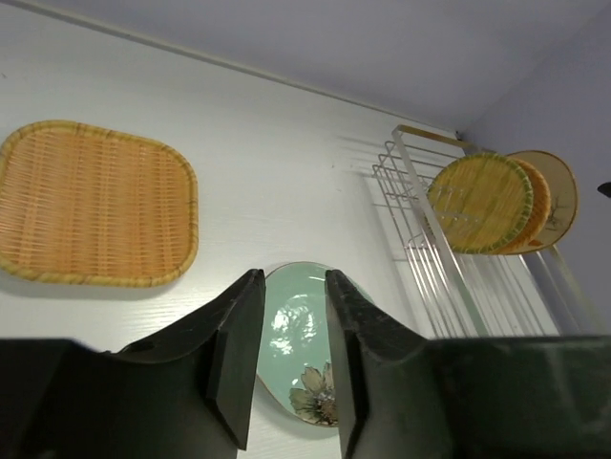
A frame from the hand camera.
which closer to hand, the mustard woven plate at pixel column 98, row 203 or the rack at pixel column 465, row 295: mustard woven plate
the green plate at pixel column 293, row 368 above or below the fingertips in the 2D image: below
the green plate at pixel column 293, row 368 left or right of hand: left
